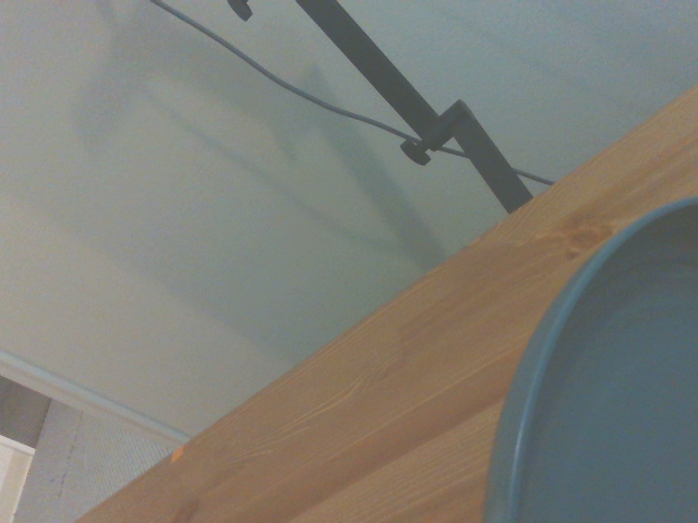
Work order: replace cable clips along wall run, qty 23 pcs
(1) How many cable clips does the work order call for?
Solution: 23 pcs
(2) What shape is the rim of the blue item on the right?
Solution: Curved, like part of a circle
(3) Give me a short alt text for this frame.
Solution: Tilted view of a blue dish on wood by a pale wall
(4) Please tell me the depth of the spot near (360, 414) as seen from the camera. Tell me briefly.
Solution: The depth of the spot near (360, 414) is 56.6 cm.
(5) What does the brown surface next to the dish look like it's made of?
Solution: It looks like wood, with visible grain and a knot.
